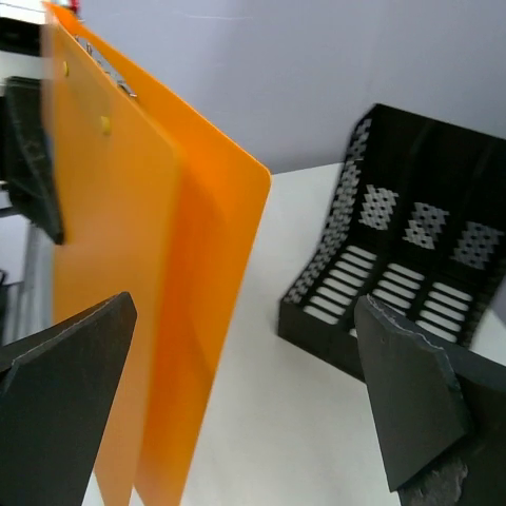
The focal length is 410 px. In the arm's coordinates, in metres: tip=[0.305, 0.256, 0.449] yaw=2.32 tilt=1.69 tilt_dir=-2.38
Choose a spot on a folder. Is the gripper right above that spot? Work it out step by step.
Folder: pixel (203, 221)
Going straight down, the gripper lands: below the picture
Offset right in the picture ≈ -0.017 m
Offset up in the picture ≈ 0.031 m
Picture right, in the arm's axes = (cos(yaw), sin(yaw)) = (cos(2.32), sin(2.32)) = (-0.681, 0.732)
Picture up, in the arm's axes = (-sin(yaw), cos(yaw)) = (-0.732, -0.681)
Move = offset right × picture right + offset up × picture up = -0.017 × (-0.681, 0.732) + 0.031 × (-0.732, -0.681) = (-0.011, -0.034) m
Target = tip + move = (0.305, 0.256) + (-0.011, -0.034) = (0.294, 0.222) m
Length of the move = √((-0.011)² + (-0.034)²) = 0.036 m
Lined up (within 0.02 m)? 0.036 ≥ 0.02, so no
